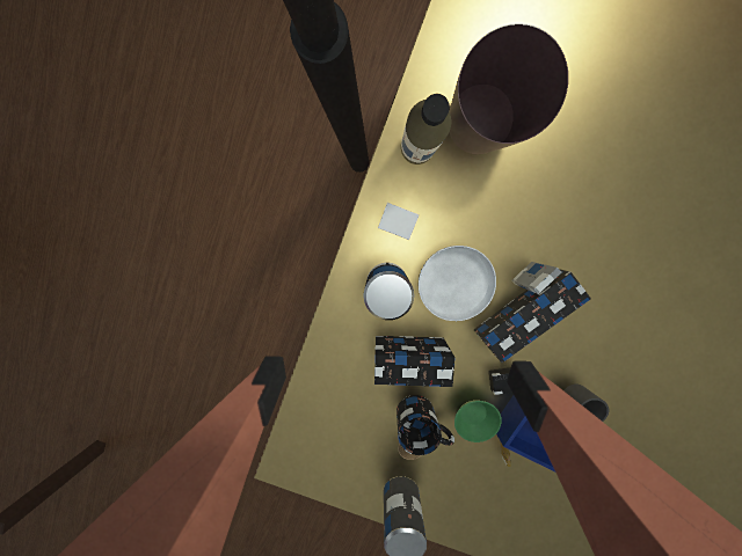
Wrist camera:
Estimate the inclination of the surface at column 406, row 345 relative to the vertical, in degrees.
0
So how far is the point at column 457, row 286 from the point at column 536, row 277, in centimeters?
12.4
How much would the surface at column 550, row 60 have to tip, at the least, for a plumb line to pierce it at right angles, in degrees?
84
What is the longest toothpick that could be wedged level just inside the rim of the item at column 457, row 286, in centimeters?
13.0
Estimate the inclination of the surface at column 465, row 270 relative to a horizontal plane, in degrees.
0
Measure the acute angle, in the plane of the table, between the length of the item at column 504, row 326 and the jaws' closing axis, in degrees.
41
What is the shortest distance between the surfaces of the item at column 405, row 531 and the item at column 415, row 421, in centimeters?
10.9
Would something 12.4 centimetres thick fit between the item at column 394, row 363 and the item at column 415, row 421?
no
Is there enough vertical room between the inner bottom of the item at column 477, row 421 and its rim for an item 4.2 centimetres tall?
no
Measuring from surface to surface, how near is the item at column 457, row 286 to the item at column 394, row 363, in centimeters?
4.2
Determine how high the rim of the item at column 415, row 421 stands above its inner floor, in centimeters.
6.3
